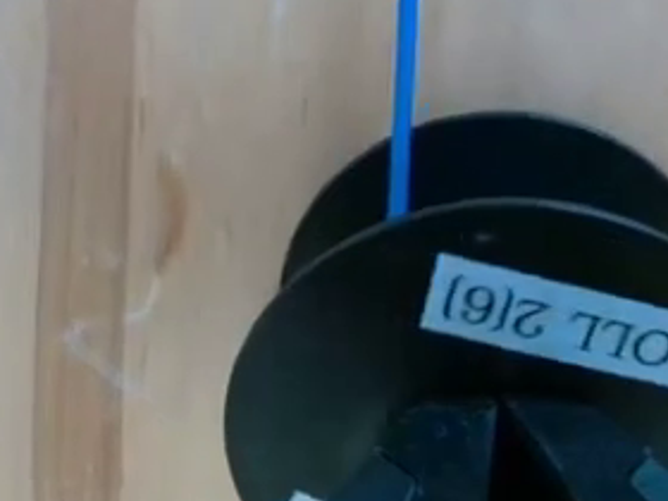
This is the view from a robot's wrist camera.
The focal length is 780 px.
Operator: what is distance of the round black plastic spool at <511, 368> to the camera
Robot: 0.091 m.
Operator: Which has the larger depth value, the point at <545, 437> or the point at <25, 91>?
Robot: The point at <25, 91>.
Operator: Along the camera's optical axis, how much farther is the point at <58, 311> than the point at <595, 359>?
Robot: 0.037 m.
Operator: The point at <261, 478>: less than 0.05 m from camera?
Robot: No.
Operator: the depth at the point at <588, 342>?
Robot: 0.090 m.
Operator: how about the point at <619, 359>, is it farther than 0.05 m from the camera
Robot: Yes.
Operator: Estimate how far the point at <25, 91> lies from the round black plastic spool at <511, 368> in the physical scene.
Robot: 0.080 m.
